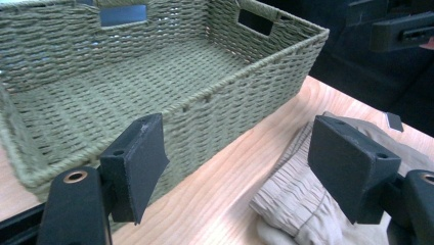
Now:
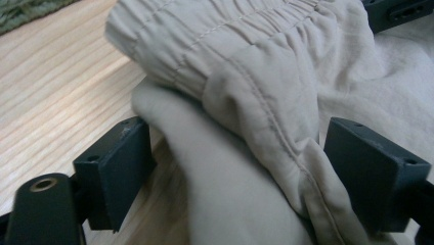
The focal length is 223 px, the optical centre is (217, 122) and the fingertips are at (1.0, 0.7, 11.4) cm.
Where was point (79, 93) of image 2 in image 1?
[220, 219]
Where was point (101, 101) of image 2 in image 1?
[231, 225]
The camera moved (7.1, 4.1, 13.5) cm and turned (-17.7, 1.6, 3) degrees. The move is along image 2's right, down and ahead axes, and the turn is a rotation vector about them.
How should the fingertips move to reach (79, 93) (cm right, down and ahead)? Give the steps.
In image 1: (220, 219)
Lens distortion: small
Corrected for the turn = (220, 219) rotated by (17.7, -1.6, -3) degrees = (217, 145)
Parallax in x = 217 − 79 = 138 px
Pixels from centre = 217 − 217 = 0 px
Depth = (focal length × move right − pixels from centre × move ahead) / parallax = (223 × 7.1 − 0 × 13.5) / 138 = (1583.3 − 0) / 138 = 1583.3 / 138 = 11.5 cm
Right of the camera = (x − centre x) × depth / focal length = (79 − 217) × 11.5 / 223 = -7.1 cm
Down from the camera = (y − centre y) × depth / focal length = (93 − 122) × 11.5 / 223 = -1.5 cm
From the fingertips = (right, down, depth) − fingertips = (-7.1, -1.5, 11.5) − (1.0, 0.7, 11.4) = (-8.1, -2.2, 0.1) cm
Between the fingers? no
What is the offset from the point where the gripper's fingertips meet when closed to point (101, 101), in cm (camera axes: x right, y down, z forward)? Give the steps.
In image 1: (231, 225)
Lens distortion: small
Corrected for the turn = (231, 225) rotated by (17.7, -1.6, -3) degrees = (227, 149)
Parallax in x = 227 − 101 = 126 px
Pixels from centre = 227 − 217 = 10 px
Depth = (focal length × move right − pixels from centre × move ahead) / parallax = (223 × 7.1 − 10 × 13.5) / 126 = (1583.3 − 135) / 126 = 1448.3 / 126 = 11.5 cm
Right of the camera = (x − centre x) × depth / focal length = (101 − 217) × 11.5 / 223 = -6.0 cm
Down from the camera = (y − centre y) × depth / focal length = (101 − 122) × 11.5 / 223 = -1.1 cm
From the fingertips = (right, down, depth) − fingertips = (-6.0, -1.1, 11.5) − (1.0, 0.7, 11.4) = (-7.0, -1.8, 0.1) cm
Between the fingers? no
